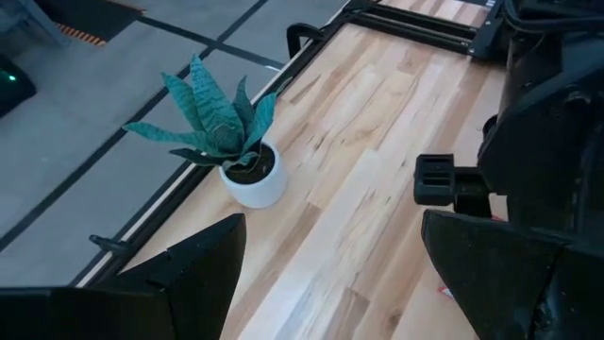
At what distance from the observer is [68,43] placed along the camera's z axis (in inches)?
96.06

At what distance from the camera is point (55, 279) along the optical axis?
4.668 feet

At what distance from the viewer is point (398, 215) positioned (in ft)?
1.61

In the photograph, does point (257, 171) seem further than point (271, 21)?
No

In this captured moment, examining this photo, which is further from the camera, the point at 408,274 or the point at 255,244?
the point at 255,244

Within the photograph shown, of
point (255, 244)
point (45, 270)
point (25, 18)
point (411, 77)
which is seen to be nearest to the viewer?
point (255, 244)

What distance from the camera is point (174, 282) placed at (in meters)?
0.06

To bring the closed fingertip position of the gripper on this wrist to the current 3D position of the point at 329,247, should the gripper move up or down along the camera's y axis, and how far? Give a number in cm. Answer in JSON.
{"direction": "down", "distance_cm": 9.7}

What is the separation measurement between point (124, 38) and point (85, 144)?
1052mm

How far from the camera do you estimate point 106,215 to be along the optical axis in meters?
1.57

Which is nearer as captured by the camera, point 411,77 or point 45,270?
point 411,77

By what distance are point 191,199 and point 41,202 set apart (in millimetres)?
1670

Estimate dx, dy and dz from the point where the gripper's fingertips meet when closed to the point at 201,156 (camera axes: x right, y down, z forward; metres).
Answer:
(-0.147, -0.041, 0.293)

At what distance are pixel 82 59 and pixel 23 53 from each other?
22.62 inches

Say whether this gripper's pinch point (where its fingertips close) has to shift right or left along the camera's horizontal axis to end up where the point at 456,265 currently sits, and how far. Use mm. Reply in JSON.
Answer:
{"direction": "right", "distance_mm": 33}

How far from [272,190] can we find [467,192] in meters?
0.31

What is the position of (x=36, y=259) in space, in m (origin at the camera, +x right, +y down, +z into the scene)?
(-1.319, 0.423, 1.485)

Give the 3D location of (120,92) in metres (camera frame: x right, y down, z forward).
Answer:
(-1.260, -0.551, 2.068)

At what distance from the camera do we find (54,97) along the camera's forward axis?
2.11 meters

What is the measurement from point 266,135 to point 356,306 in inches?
13.75

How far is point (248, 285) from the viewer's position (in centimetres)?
45.8

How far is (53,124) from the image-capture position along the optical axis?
1966 millimetres

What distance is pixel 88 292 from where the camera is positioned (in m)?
0.04

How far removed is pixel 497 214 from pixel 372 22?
1.760ft

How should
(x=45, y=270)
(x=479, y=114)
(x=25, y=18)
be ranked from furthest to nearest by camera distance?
1. (x=25, y=18)
2. (x=45, y=270)
3. (x=479, y=114)

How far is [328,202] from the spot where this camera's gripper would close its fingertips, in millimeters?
410

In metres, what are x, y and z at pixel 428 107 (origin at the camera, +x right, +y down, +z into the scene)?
(0.244, -0.130, 0.601)
